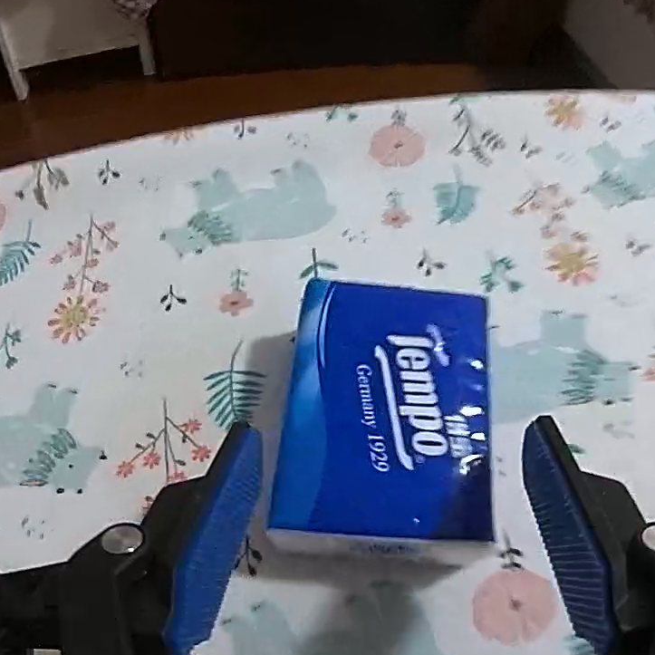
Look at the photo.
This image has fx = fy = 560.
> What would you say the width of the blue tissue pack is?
0.050m
